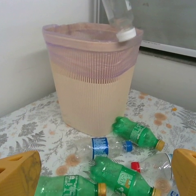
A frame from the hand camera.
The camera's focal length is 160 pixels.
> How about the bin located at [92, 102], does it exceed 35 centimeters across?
Nope.
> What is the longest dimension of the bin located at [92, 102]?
37.1 centimeters.
